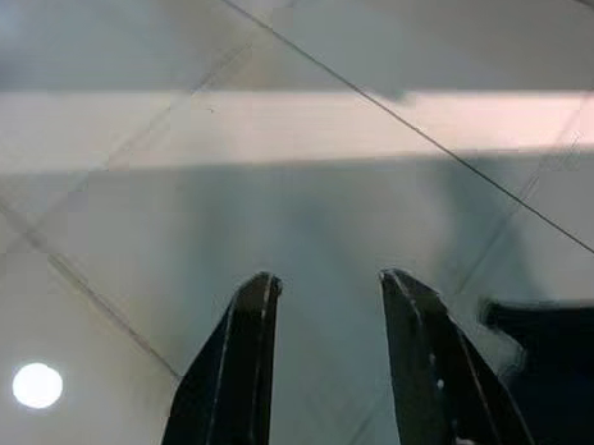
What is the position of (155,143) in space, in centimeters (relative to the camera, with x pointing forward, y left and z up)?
(85.9, 23.7, 13.2)

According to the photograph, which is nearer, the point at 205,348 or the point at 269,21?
the point at 205,348

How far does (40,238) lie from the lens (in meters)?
0.81

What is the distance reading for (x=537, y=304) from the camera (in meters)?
0.81

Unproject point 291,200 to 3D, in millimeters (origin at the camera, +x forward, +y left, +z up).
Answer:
(832, 10, 37)

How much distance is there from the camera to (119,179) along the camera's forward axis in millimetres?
836

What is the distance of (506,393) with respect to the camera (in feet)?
0.25

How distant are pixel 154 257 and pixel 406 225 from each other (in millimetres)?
398

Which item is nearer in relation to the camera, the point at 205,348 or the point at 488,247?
the point at 205,348

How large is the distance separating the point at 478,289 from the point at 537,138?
0.952ft

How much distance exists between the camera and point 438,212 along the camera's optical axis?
0.84 metres

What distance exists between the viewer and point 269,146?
0.86 metres

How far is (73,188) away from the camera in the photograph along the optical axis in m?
0.83

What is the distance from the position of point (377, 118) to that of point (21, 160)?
0.60 m

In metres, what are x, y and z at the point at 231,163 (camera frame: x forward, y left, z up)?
(0.849, 0.109, 0.099)

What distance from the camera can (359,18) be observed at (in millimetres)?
953

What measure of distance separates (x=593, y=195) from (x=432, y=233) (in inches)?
11.35

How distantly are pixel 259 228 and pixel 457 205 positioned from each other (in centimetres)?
32.5

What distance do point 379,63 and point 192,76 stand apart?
0.34m

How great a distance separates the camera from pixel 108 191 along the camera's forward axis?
0.83m

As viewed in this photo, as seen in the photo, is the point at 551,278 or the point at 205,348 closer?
the point at 205,348
